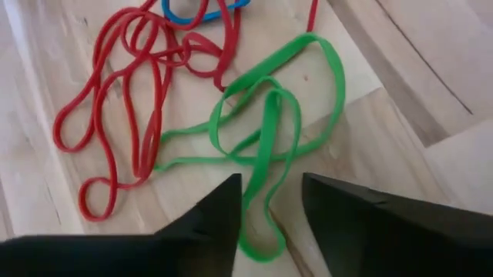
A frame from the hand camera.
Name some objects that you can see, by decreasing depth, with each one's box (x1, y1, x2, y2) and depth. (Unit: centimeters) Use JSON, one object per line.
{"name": "red rubber band", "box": [52, 0, 241, 222], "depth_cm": 12.9}
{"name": "green rubber band", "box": [154, 33, 346, 262], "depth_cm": 11.8}

